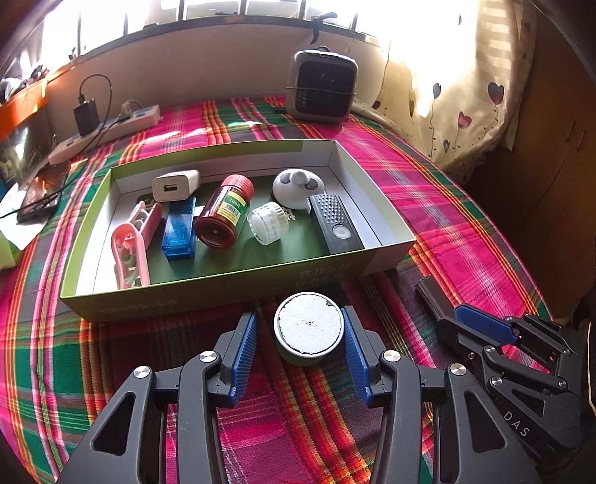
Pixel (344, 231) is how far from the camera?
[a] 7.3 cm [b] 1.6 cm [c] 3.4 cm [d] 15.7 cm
[d]
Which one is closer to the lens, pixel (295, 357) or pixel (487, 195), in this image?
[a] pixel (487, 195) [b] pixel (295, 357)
[b]
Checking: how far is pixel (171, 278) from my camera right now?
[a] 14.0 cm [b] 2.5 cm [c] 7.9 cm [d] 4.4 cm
[a]
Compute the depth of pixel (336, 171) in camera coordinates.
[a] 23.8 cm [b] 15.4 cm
[a]
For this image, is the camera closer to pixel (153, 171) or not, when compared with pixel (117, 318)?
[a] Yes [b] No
[b]
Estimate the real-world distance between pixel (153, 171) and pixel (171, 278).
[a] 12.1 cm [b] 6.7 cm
[a]
